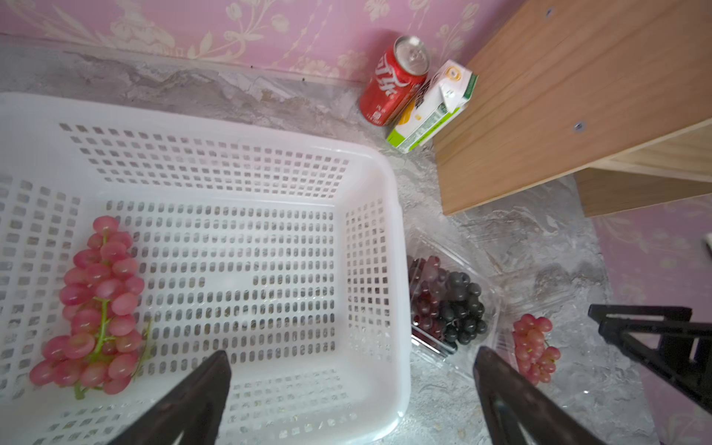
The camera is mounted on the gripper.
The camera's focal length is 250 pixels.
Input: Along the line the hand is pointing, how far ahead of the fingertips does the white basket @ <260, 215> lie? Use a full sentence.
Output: Along the gripper's pointing direction, the white basket @ <260, 215> lies ahead of the fingertips by 22.6 centimetres.
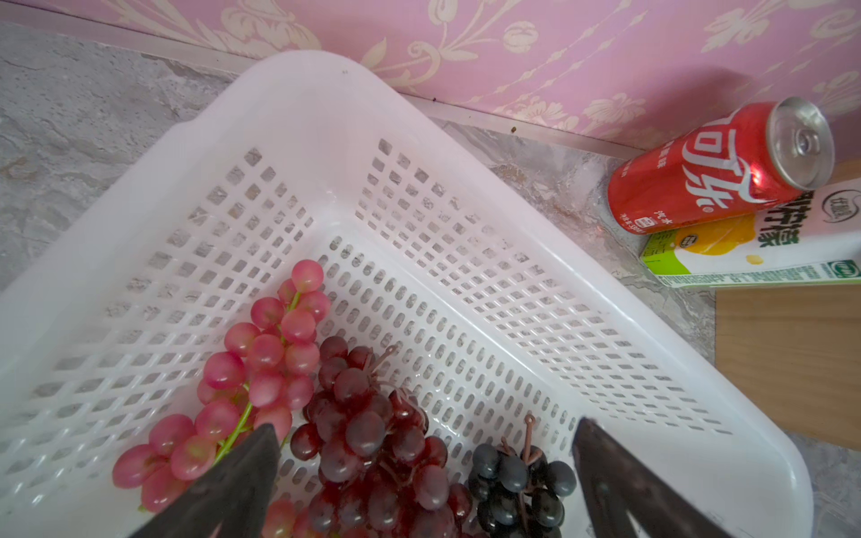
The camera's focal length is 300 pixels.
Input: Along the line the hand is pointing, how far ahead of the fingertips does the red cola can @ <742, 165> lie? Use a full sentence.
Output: Along the gripper's pointing direction, the red cola can @ <742, 165> lies ahead of the fingertips by 12.4 centimetres.
